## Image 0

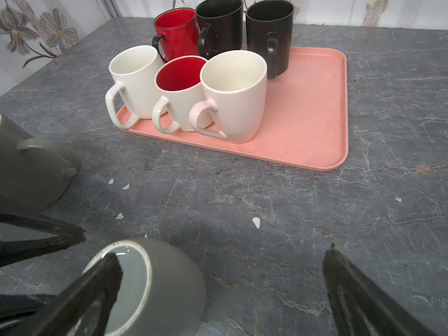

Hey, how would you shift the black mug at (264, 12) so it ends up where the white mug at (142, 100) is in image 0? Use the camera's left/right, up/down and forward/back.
left: 0.207 m, then down: 0.157 m, then back: 0.039 m
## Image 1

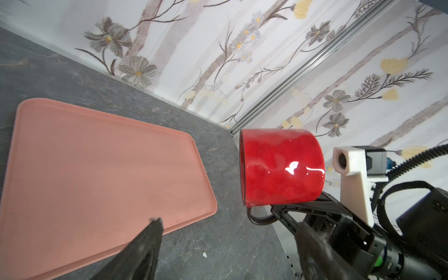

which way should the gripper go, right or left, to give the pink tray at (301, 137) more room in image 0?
left
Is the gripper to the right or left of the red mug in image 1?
left
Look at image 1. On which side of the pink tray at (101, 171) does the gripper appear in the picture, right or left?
right
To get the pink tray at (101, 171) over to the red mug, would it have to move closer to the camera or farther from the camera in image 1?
closer
